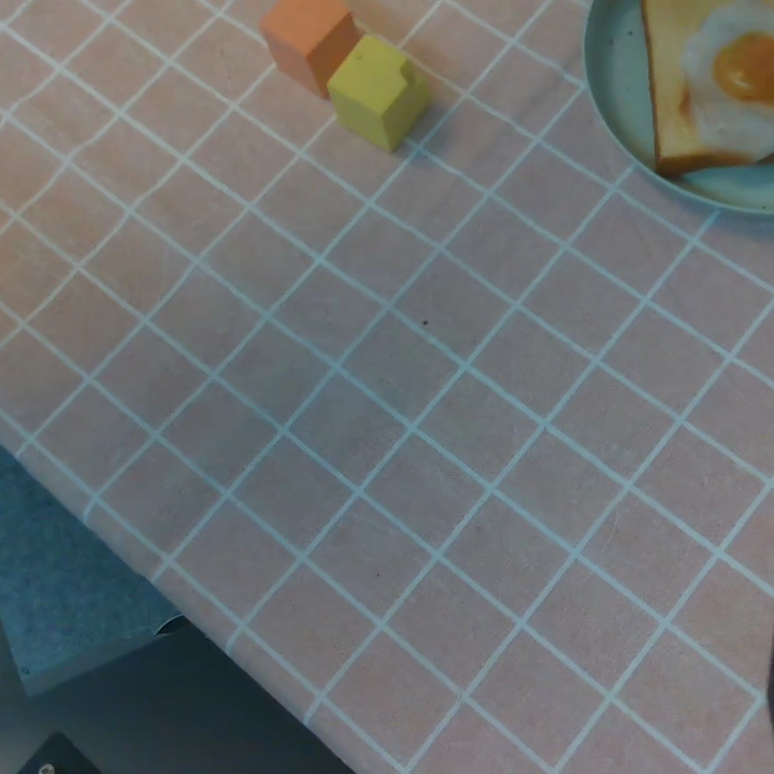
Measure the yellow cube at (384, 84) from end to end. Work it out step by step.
True size ~ 4.6 cm
Endpoints: (351, 130), (405, 56)
Size in pixels = sqrt((405 - 351)**2 + (130 - 56)**2) = 92 px
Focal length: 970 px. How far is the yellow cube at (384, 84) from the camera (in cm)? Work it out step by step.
Depth = focal length * true size / size in pixels = 970 * 4.6 / 92 = 48.5 cm
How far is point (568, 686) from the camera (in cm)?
42.0
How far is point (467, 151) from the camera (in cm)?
50.9
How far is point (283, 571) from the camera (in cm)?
45.0
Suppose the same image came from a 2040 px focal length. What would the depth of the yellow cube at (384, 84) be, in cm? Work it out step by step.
Depth = focal length * true size / size in pixels = 2040 * 4.6 / 92 = 102.0 cm
